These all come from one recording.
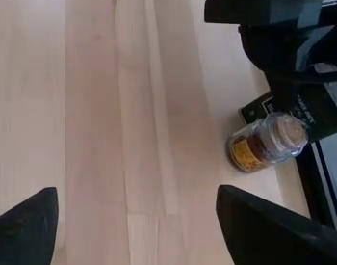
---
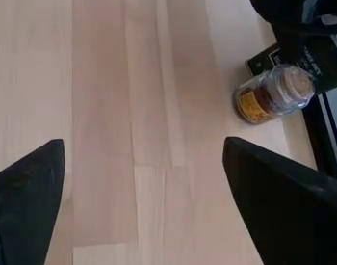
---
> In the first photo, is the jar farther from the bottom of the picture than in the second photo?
no
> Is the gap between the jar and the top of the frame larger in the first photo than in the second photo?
yes
